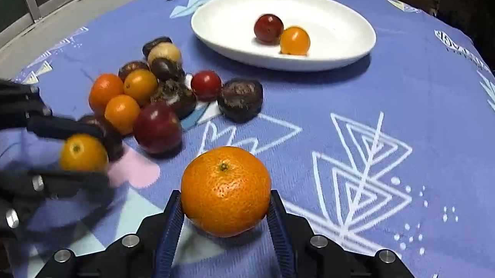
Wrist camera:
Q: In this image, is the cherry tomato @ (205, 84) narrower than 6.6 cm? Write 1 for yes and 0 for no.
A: 1
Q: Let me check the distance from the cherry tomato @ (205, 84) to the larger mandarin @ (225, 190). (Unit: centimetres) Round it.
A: Just about 14 cm.
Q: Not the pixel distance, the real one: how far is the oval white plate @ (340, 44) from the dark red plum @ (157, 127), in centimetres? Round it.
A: About 26 cm apart.
